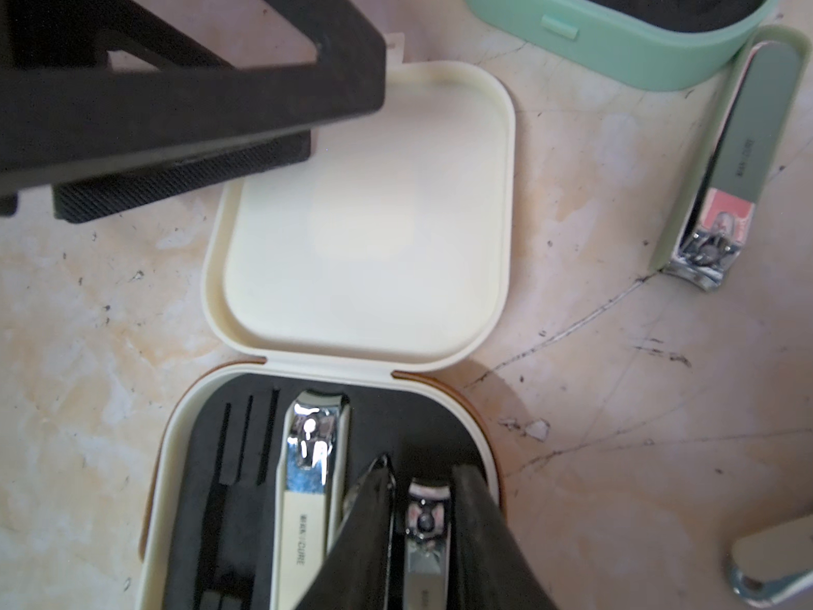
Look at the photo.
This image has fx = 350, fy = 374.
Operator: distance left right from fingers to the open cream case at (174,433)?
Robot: Best guess: 8 centimeters to the left.
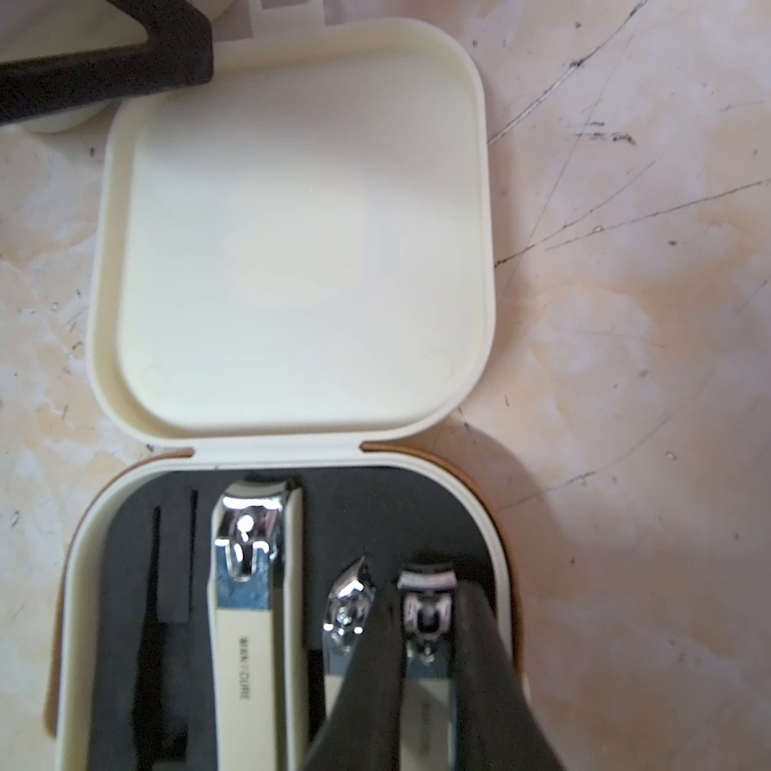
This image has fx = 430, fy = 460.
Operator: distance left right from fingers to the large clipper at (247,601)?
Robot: Best guess: 4 centimeters to the left.
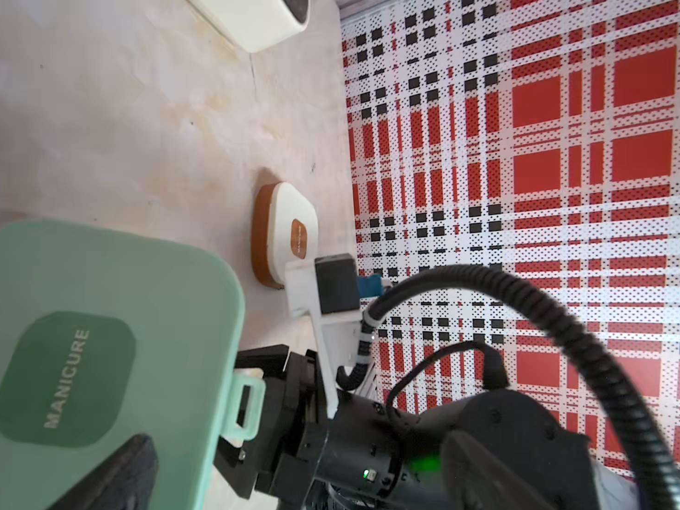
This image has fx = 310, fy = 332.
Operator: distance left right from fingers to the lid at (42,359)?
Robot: Best guess: 8 centimeters to the left.
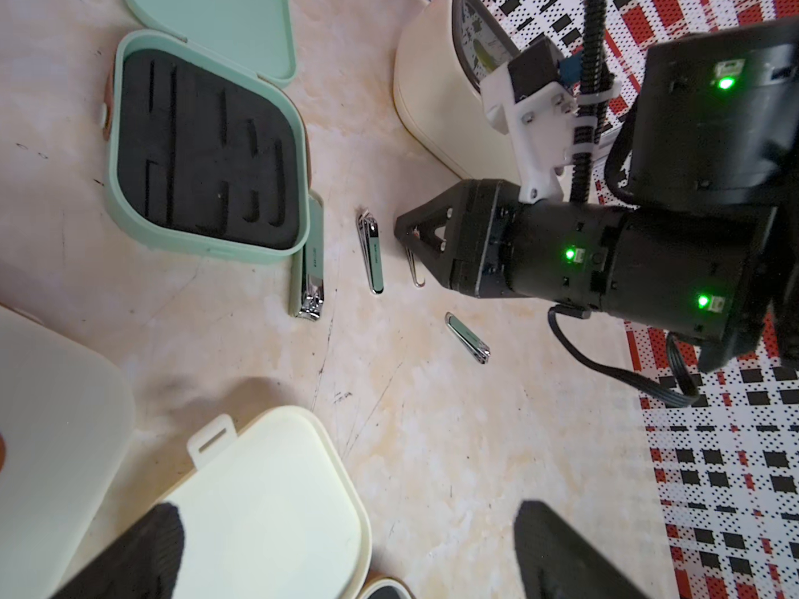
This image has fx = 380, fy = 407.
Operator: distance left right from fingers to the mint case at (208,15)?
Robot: Best guess: 8 centimeters to the left.
